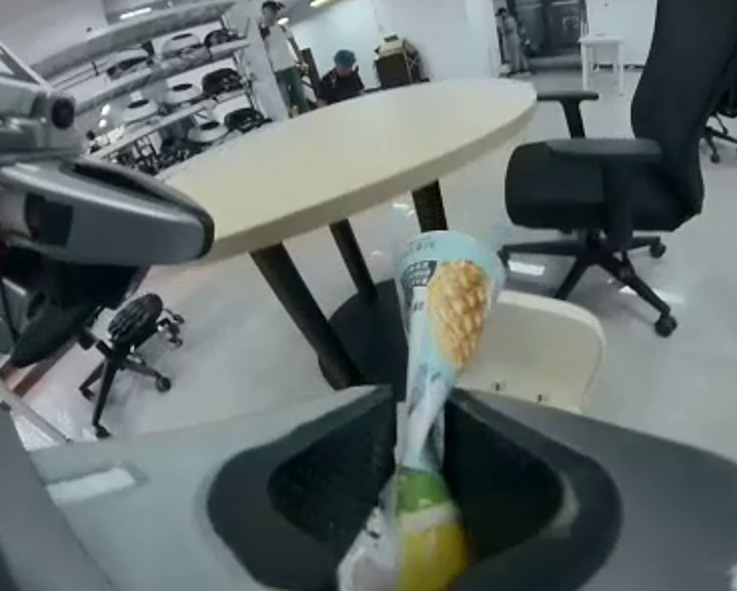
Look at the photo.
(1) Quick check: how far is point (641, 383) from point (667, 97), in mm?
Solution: 745 millimeters.
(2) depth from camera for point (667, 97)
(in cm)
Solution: 40.7 centimeters.
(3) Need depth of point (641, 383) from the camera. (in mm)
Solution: 614 millimeters.
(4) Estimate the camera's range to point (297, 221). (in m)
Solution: 0.253 meters.
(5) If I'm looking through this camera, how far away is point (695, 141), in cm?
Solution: 34.9 centimeters.
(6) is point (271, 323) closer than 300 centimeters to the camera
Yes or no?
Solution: Yes.
